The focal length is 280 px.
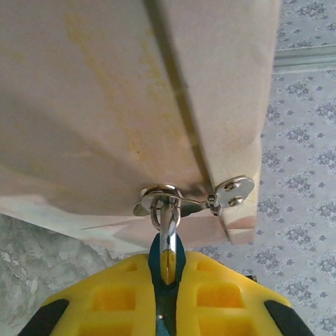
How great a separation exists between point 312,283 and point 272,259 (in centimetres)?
9.0

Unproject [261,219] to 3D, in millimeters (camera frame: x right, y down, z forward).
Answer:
(217, 120, 643)

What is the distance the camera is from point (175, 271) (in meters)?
0.08

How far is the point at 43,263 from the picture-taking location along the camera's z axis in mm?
173

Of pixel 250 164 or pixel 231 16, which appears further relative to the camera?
pixel 250 164

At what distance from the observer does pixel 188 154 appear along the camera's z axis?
6.3 cm

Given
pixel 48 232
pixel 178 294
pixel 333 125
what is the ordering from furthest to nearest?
1. pixel 333 125
2. pixel 48 232
3. pixel 178 294

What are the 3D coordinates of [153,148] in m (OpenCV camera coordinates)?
(-0.003, -0.004, 0.061)

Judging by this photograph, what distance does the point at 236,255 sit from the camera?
64.2 centimetres

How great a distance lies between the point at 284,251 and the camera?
61.5cm

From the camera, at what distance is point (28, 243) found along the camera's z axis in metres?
0.16

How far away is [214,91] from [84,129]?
0.03 m

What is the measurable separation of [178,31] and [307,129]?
700 mm

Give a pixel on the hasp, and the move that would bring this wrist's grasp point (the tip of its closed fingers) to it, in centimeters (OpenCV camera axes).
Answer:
(162, 195), offset (-0.1, -2.8, -1.6)

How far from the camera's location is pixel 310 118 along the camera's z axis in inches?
25.75

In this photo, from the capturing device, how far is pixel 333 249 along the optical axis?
58.9 centimetres

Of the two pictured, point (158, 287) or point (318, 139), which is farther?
point (318, 139)

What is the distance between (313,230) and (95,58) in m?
0.68
